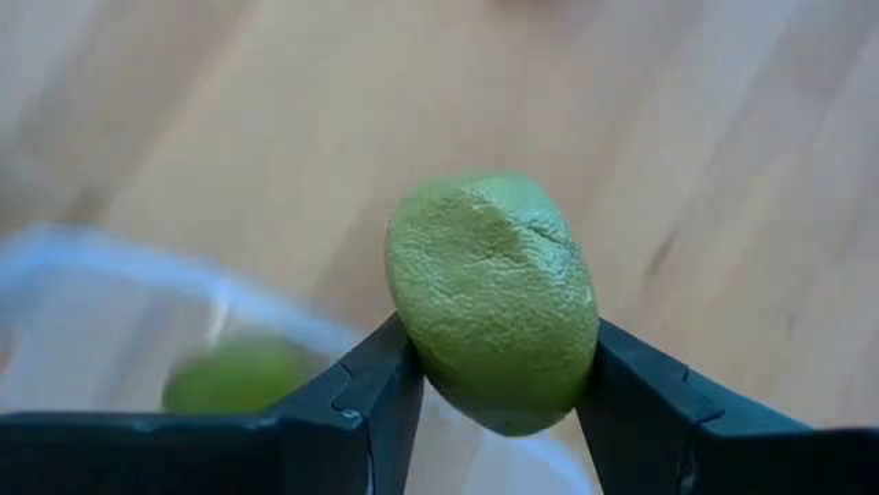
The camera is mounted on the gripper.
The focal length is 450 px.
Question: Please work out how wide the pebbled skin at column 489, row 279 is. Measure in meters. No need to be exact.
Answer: Around 0.04 meters.

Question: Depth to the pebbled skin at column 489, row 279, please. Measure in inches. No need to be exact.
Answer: Around 3 inches.

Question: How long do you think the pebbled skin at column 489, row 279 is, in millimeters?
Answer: Around 54 millimeters.

